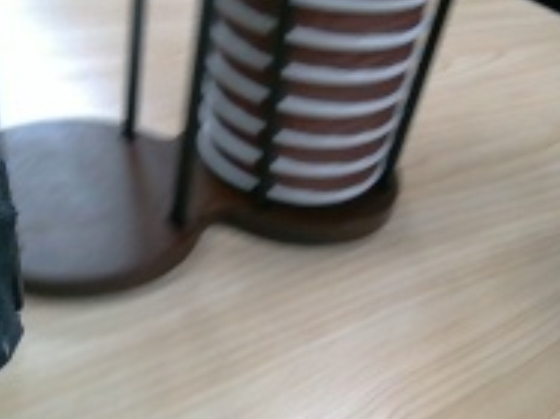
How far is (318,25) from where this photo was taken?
0.226 meters

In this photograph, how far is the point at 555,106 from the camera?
0.441m

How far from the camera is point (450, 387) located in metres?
0.232

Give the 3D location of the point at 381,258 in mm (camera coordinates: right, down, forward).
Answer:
(43, 21, 281)

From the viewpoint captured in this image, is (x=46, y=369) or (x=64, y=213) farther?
(x=64, y=213)

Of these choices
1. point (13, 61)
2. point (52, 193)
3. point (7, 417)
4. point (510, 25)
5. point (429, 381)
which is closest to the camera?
point (7, 417)

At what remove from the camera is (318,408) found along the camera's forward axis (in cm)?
21.5

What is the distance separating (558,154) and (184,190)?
0.245 metres

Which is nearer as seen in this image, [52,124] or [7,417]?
[7,417]

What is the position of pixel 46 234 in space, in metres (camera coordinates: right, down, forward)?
(-0.087, 0.009, 0.241)

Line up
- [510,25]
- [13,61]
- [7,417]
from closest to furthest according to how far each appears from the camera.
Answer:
1. [7,417]
2. [13,61]
3. [510,25]

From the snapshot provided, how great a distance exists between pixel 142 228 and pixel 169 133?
3.64 inches

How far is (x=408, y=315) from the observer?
0.256 m

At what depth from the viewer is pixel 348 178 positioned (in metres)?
0.273

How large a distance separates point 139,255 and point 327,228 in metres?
0.080

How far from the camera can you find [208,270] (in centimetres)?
25.7

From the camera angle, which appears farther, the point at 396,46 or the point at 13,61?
the point at 13,61

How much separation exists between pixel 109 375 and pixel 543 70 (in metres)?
0.413

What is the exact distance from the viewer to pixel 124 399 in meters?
0.205

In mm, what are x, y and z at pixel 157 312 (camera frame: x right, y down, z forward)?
(-44, 37, 236)

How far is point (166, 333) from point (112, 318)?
0.78 inches

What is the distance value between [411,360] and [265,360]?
0.177 feet

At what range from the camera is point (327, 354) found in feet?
0.767
